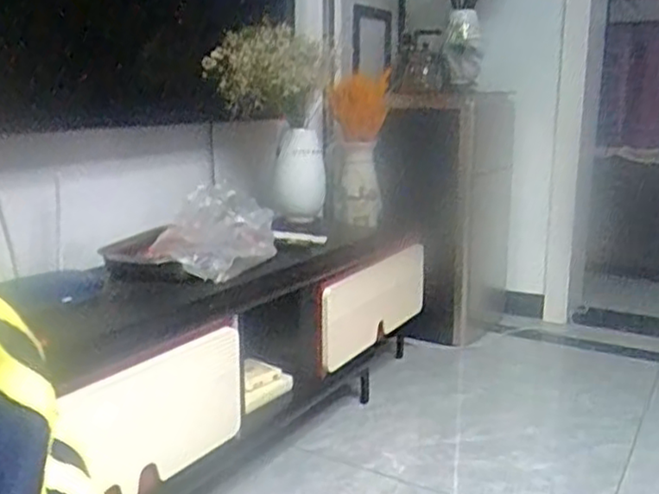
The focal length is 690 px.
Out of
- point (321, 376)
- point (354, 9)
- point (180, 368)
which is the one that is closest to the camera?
point (180, 368)

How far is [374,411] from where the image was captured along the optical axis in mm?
1800

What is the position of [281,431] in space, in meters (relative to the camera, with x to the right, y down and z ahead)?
(-0.111, 0.432, 1.622)

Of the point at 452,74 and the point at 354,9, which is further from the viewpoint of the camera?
the point at 354,9

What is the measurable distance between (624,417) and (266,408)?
91.8cm

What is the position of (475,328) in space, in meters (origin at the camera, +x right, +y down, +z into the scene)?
(0.505, 0.282, 2.395)

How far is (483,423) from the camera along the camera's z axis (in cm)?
174.7

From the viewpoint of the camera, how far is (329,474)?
1518 mm

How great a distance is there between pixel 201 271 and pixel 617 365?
1.425m

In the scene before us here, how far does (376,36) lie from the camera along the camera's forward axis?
85.48 inches

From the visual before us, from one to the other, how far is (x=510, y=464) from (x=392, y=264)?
0.544 metres

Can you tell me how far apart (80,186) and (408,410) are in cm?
99.1

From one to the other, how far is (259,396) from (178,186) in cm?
50.1

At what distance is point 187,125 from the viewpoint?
1506 millimetres

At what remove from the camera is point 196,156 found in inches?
59.19

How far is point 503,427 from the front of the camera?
1716mm

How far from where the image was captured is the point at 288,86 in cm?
147.8

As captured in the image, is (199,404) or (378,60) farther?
(378,60)

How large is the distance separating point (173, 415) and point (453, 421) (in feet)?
2.551

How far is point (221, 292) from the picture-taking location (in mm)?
1278

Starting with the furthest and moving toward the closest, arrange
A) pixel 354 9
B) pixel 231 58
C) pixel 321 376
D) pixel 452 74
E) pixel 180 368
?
pixel 354 9, pixel 452 74, pixel 321 376, pixel 231 58, pixel 180 368

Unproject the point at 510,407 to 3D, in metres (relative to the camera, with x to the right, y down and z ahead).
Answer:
(0.479, 0.423, 1.830)

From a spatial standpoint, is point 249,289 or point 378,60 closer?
point 249,289
